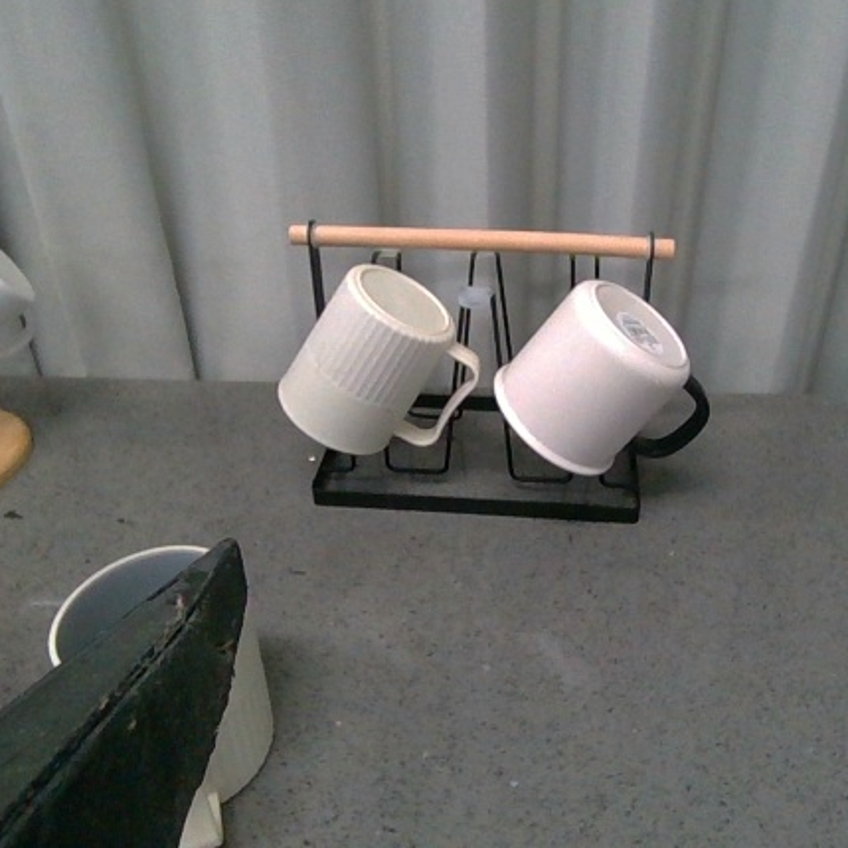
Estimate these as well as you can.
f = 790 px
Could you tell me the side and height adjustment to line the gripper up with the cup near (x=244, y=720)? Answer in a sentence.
The horizontal and vertical correction to target the cup near (x=244, y=720) is 11.7cm left and 23.3cm down.
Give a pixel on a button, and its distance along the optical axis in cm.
This image doesn't seem to have a button in it.
